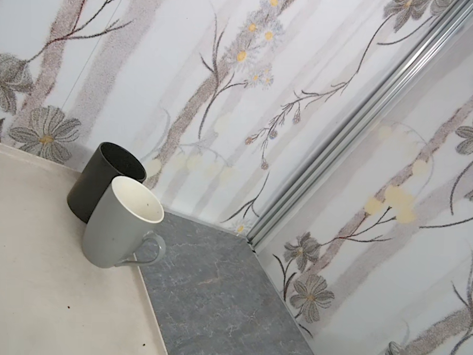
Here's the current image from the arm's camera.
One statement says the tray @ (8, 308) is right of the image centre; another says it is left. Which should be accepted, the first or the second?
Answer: the second
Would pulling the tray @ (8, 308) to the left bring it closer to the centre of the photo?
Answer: no
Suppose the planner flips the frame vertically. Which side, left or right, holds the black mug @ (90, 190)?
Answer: left
